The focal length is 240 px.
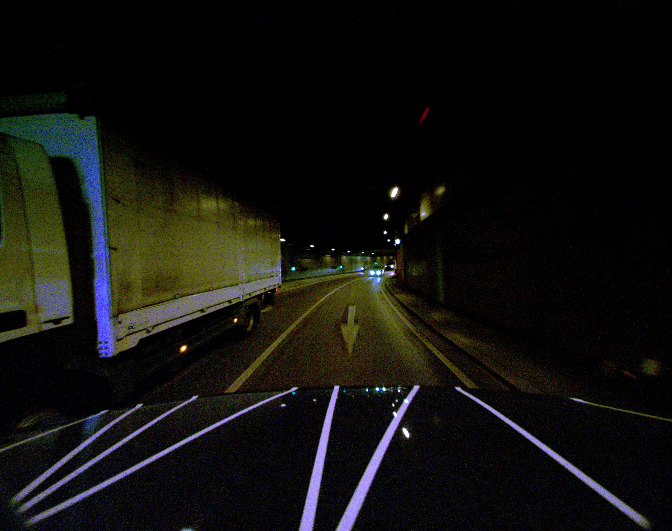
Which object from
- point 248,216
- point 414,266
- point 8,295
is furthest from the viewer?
point 414,266

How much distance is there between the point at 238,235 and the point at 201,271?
133 centimetres

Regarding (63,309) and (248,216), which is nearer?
(63,309)

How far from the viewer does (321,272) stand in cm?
3906

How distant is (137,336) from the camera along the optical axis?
235cm

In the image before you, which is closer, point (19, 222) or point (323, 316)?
point (19, 222)

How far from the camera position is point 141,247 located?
2411 mm

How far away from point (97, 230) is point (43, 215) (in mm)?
308

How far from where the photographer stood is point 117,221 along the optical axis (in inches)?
85.8

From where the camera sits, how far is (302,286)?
65.7 feet

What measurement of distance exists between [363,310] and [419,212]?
5.51 meters

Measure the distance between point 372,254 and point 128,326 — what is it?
6995 centimetres

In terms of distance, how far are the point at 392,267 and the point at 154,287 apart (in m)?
57.3

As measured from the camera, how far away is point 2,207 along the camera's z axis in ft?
5.18

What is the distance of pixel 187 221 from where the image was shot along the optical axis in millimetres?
3109

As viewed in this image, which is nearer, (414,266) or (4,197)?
(4,197)

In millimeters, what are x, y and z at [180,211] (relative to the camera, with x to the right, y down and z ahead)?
(-1981, -713, 2971)

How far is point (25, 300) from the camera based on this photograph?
1.65 meters

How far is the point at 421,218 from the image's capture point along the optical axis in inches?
424

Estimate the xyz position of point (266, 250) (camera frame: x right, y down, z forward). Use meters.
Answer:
(-1.82, -0.46, 6.08)

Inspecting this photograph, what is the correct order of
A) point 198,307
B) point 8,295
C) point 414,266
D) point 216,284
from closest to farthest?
1. point 8,295
2. point 198,307
3. point 216,284
4. point 414,266

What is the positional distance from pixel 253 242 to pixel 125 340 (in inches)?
129

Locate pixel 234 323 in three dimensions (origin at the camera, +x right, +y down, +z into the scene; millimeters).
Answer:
(-1982, 1071, 4554)
